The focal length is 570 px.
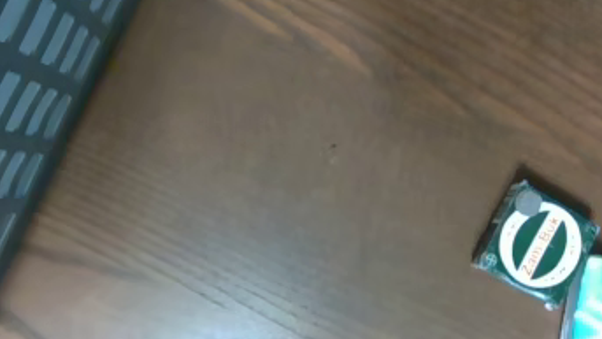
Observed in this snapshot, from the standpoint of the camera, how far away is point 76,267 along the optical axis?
397 mm

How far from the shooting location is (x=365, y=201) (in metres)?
0.386

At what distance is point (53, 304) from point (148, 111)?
139 mm

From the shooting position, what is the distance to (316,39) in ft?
1.303

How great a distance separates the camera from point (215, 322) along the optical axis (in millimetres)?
388

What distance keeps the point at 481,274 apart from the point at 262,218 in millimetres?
154

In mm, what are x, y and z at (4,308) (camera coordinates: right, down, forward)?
(-186, 90, 398)

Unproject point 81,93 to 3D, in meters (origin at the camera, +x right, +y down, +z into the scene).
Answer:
(-0.129, -0.045, 0.377)

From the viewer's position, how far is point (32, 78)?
0.305 meters

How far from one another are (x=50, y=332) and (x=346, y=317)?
0.190m

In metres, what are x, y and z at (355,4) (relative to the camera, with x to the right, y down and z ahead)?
(0.039, -0.112, 0.397)

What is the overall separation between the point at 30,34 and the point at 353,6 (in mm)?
199

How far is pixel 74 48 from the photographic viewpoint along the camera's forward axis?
13.17 inches

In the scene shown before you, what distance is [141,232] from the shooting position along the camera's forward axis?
1.298 ft

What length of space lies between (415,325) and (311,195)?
11.3cm

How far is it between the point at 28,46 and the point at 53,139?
3.51 inches

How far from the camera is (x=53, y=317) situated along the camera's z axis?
39.6 centimetres

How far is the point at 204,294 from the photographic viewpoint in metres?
0.390
